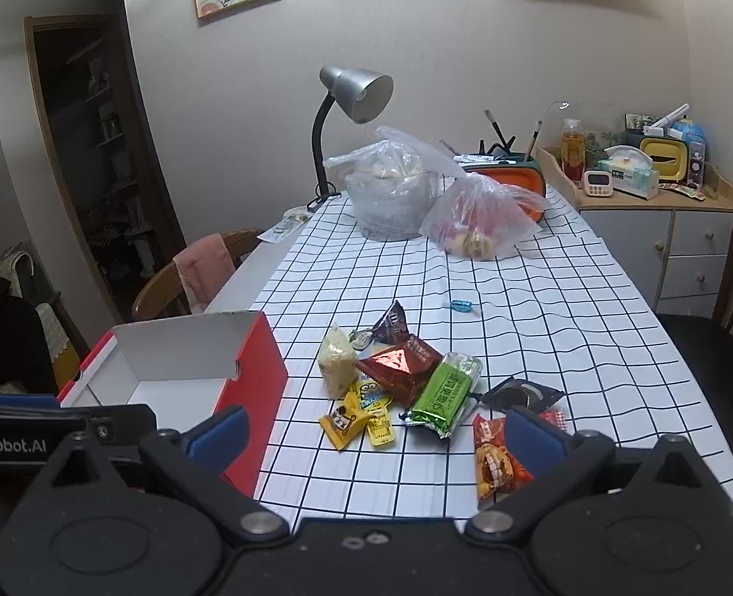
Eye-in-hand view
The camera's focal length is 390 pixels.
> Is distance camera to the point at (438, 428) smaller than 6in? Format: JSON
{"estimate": false}
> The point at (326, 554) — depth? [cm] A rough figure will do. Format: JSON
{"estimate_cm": 5}
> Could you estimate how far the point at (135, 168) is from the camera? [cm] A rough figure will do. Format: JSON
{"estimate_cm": 246}
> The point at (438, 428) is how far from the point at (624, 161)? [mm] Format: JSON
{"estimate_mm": 902}
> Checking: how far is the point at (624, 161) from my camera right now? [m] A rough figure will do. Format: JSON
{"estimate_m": 0.83}
